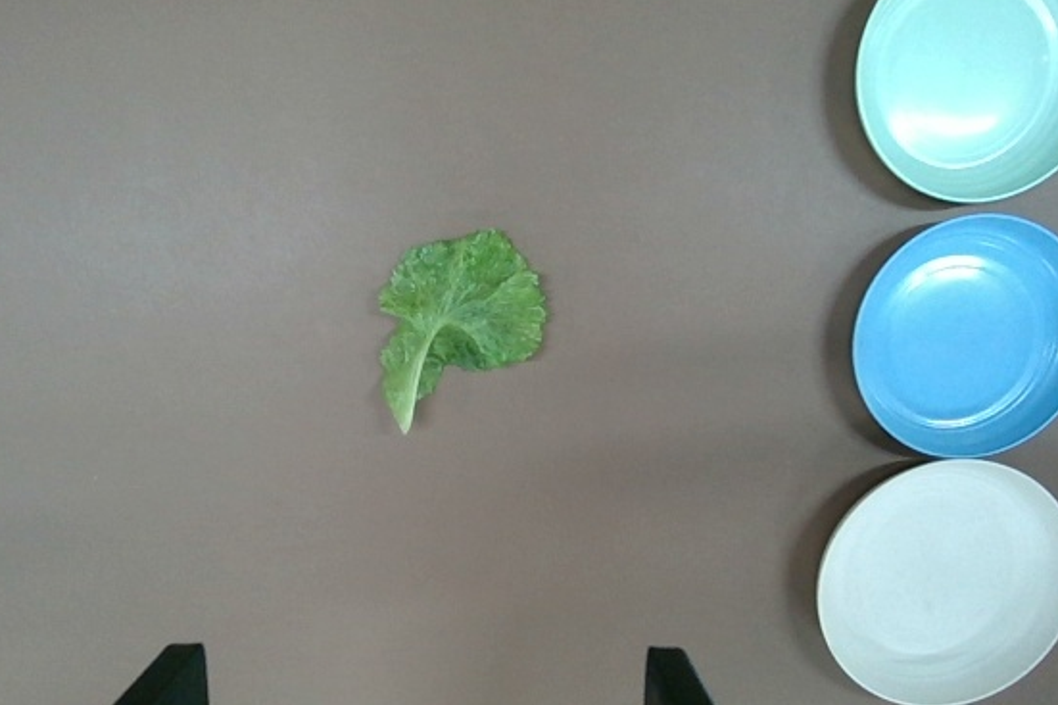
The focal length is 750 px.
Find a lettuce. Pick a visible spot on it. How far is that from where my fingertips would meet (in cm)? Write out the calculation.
Where the fingertips would meet: pixel (425, 689), depth ~ 16.4 cm
Lettuce: pixel (469, 304), depth ~ 59.3 cm
Forward = object depth - fingertip depth = 59.3 - 16.4 = 42.9 cm
Right of the fingertips ~ 0.8 cm
Down from the fingertips ~ -14.4 cm
Total distance = sqrt(forward**2 + right**2 + down**2) = sqrt(42.9**2 + 0.8**2 + (-14.4)**2) = 45.3 cm
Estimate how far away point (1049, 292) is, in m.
0.60
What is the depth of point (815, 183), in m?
0.60
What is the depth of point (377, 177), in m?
0.59
